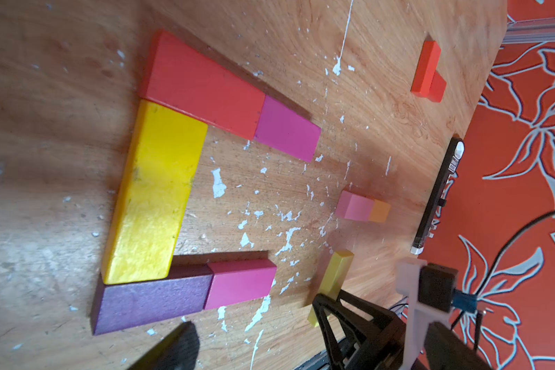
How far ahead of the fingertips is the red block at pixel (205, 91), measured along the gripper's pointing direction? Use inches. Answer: About 2.8in.
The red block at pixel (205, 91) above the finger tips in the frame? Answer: Yes.
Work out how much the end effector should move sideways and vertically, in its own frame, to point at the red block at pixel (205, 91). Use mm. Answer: Shift 55mm left and 81mm up.
